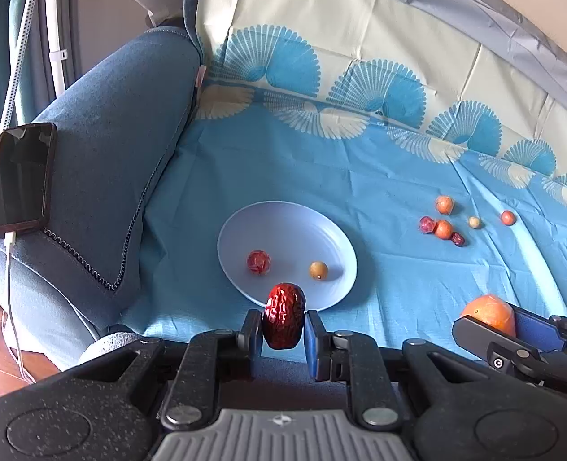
Along the depth axis, the point at (266, 201) lies beyond the point at (54, 203) by 24.1 cm.
Of the point at (176, 292) and the point at (297, 57), the one nearer the lens is the point at (176, 292).
As far as I can tell, the point at (78, 244) is 27.8 cm from the camera.
Relative to the camera, the point at (237, 128) sits at a depth of 68.7 cm.
